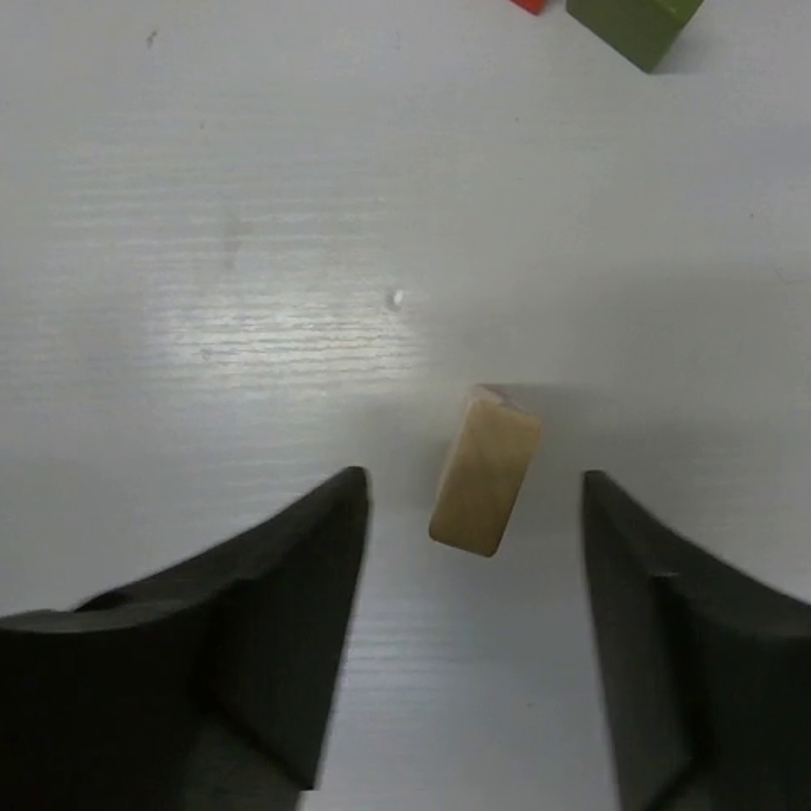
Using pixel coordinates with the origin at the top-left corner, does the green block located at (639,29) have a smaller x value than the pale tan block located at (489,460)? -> no
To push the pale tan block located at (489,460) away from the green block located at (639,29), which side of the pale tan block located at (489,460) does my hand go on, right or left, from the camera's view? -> right
